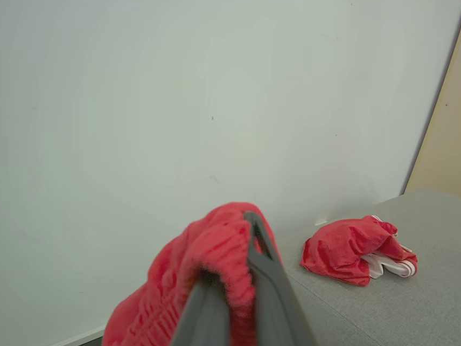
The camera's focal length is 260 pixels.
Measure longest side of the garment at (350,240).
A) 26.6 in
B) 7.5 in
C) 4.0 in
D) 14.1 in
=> B) 7.5 in
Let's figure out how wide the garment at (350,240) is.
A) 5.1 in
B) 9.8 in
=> A) 5.1 in
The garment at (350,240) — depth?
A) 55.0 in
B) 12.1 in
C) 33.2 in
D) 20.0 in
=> D) 20.0 in
